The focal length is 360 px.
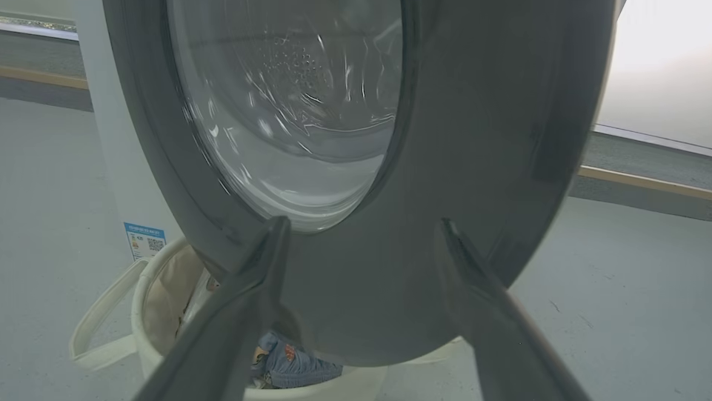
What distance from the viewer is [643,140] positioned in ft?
4.478

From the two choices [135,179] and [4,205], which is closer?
[135,179]

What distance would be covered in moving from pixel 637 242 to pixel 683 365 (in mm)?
435

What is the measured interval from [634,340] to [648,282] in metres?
0.248

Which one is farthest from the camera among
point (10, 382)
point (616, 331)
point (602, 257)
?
point (602, 257)

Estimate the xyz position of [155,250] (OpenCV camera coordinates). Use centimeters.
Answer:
(-33.3, 8.2, 62.1)

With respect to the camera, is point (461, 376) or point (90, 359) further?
point (461, 376)

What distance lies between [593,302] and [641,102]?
930 mm

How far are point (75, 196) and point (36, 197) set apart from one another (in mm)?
77

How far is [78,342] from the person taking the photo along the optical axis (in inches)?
17.18

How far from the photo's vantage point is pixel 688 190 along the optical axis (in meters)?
1.122

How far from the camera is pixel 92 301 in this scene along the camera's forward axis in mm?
638

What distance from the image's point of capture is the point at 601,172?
3.731ft

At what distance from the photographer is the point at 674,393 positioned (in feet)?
2.084

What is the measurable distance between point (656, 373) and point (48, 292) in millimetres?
1119

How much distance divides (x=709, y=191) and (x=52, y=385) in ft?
5.615

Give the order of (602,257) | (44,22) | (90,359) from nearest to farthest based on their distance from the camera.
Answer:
(90,359), (602,257), (44,22)

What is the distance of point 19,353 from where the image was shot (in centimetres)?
54.3

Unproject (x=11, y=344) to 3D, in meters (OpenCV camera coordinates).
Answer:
(-0.518, 0.217, 0.552)

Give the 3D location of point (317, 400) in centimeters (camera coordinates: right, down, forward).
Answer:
(-3.8, 19.7, 36.7)

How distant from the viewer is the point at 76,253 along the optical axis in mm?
720

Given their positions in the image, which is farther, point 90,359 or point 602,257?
point 602,257

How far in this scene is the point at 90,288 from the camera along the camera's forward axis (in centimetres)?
65.8
